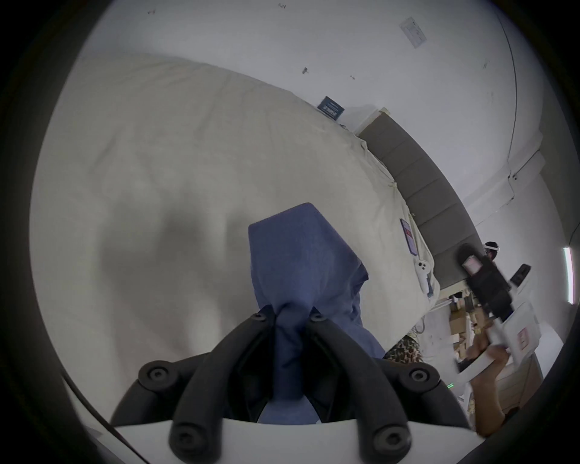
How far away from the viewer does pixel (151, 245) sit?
roughly 5.3 in
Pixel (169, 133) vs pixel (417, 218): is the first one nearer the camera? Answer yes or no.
yes
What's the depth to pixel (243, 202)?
roughly 9.0 in
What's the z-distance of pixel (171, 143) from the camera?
roughly 7.6 in
